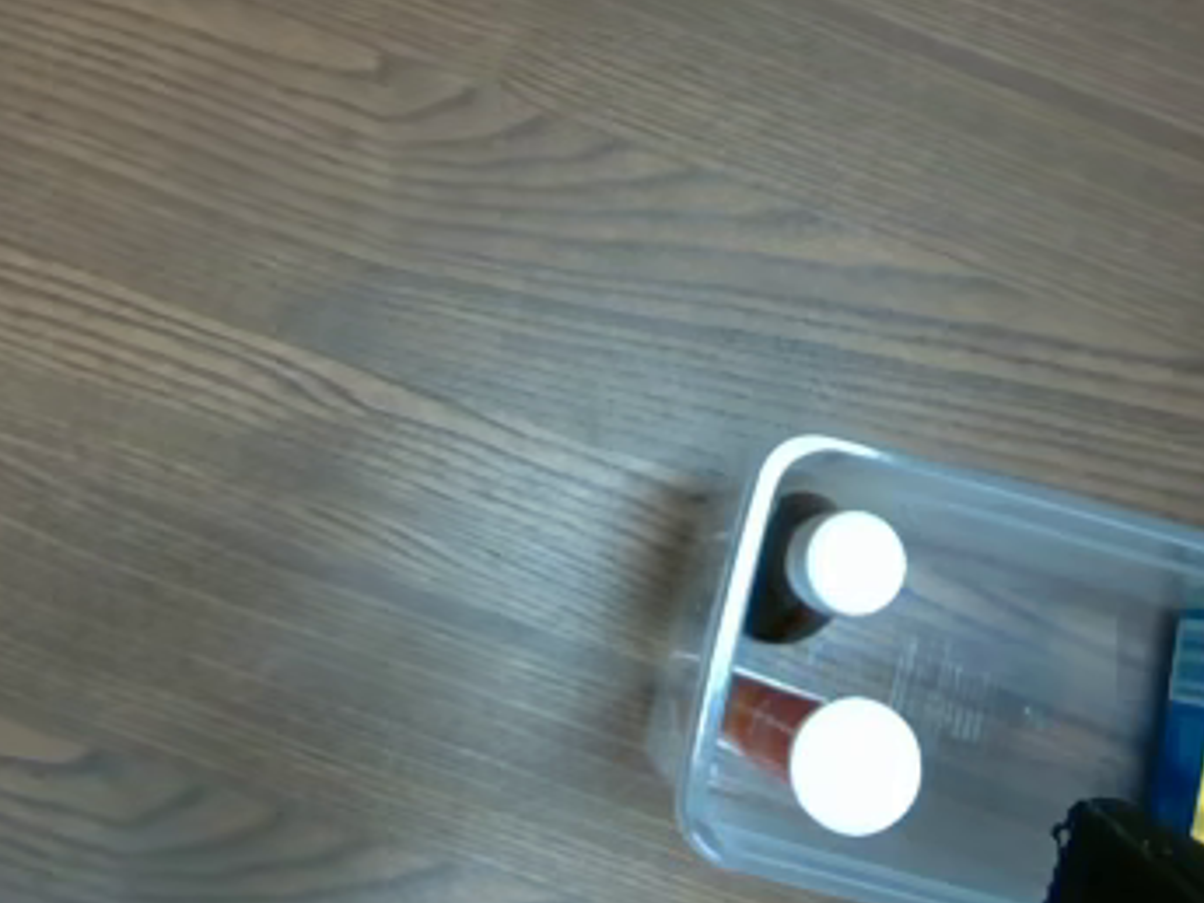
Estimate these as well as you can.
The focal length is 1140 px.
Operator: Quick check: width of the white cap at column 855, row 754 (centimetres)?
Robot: 3.4 cm.
